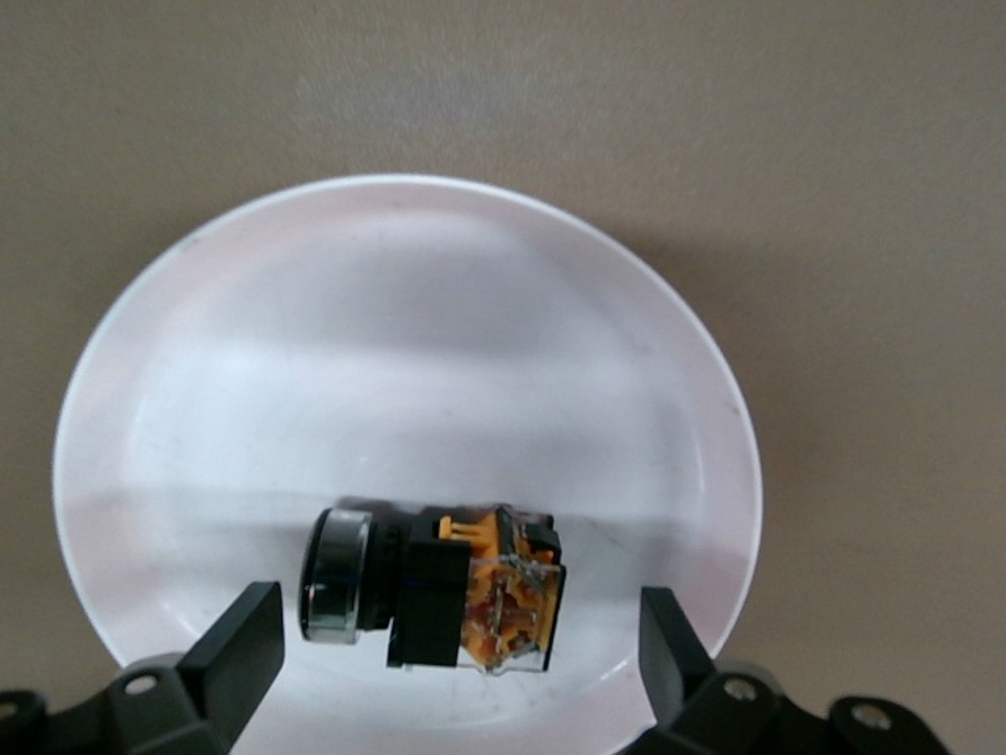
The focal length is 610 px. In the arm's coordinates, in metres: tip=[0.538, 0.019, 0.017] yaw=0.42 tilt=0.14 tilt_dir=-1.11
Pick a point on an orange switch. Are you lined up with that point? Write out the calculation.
Orange switch: pixel (433, 590)
Going straight down, the gripper lands at: (466, 601)
Error right in the picture: about -0.008 m
Error up in the picture: about 0.009 m
Picture right, in the arm's axes = (cos(yaw), sin(yaw)) = (cos(0.42), sin(0.42)) = (0.913, 0.408)
Picture up, in the arm's axes = (-sin(yaw), cos(yaw)) = (-0.408, 0.913)
Move = error right * picture right + error up * picture up = -0.008 * (0.913, 0.408) + 0.009 * (-0.408, 0.913) = (-0.011, 0.005) m
New position = tip + move = (0.538, 0.019) + (-0.011, 0.005) = (0.527, 0.024) m
Distance to move = sqrt((-0.011)^2 + 0.005^2) = 0.012 m
Lined up (within 0.02 m)? 0.012 < 0.02, so yes
